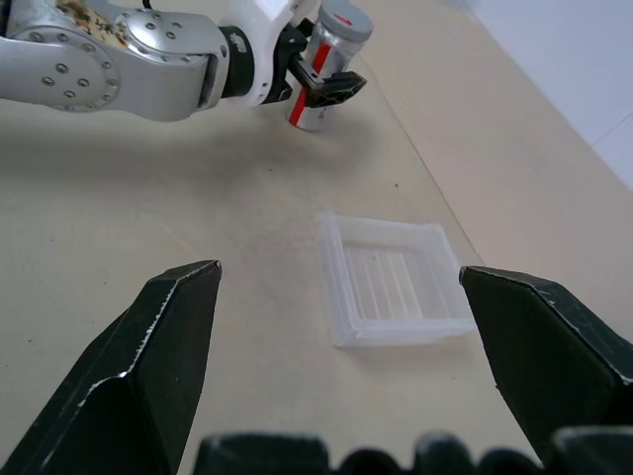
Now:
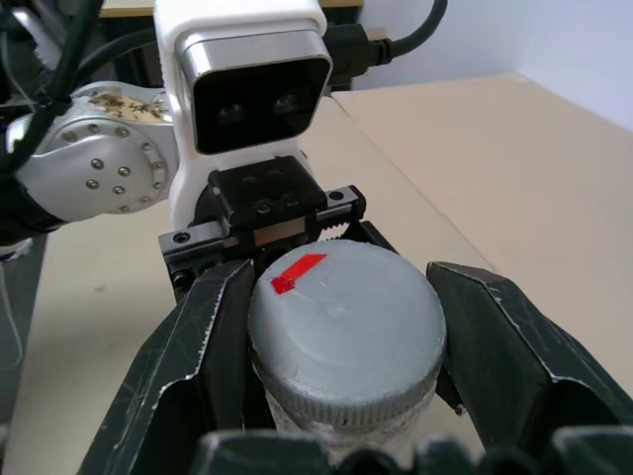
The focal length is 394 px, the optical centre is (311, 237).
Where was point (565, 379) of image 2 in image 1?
on the gripper
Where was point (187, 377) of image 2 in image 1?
on the gripper
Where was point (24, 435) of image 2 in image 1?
out of view
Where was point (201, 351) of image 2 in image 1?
on the gripper
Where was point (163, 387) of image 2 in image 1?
on the gripper
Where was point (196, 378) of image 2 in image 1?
on the gripper
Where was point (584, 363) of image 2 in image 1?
on the gripper
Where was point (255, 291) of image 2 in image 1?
on the gripper
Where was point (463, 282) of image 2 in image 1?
on the gripper
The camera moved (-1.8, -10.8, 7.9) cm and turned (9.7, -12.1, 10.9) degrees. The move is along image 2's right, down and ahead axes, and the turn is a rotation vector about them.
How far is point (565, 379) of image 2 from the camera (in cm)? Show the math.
In image 1: it moves with the camera, so can't triangulate
Depth by eye: about 5.8 cm
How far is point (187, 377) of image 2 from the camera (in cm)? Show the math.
In image 1: it moves with the camera, so can't triangulate
Depth by eye: about 5.8 cm
